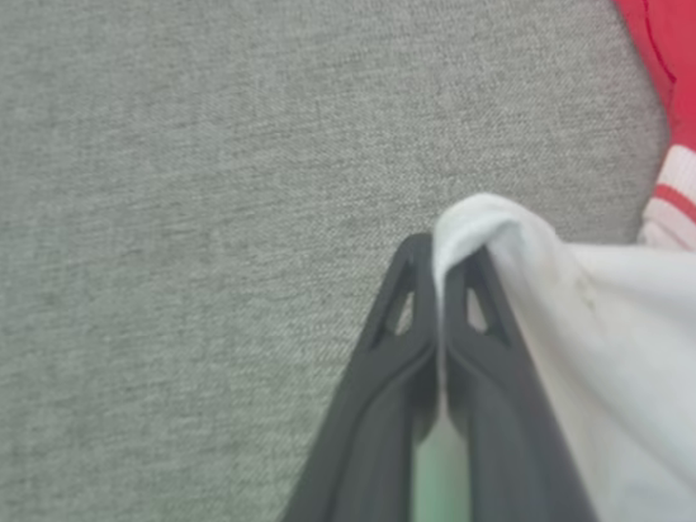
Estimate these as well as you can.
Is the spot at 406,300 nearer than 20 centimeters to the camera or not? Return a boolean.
True
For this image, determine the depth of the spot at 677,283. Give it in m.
Roughly 0.095 meters.
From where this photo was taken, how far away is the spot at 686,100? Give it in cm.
Roughly 13.3 centimeters.
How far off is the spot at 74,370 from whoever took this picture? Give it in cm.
Roughly 14.1 centimeters.
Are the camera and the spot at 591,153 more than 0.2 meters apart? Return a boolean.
False
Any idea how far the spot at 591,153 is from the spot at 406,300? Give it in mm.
Roughly 72 millimeters.
